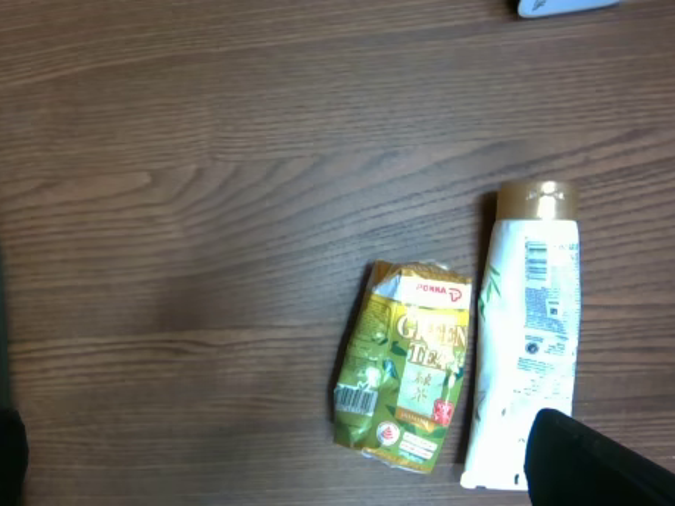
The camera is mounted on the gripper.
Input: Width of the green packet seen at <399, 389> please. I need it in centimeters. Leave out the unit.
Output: 7.3
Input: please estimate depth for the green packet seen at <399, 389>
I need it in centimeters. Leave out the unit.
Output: 31.0
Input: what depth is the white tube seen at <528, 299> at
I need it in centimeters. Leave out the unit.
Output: 30.5
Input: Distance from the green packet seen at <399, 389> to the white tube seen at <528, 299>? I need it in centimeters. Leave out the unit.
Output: 10.1
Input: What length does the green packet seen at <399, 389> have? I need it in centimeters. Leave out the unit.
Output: 12.8
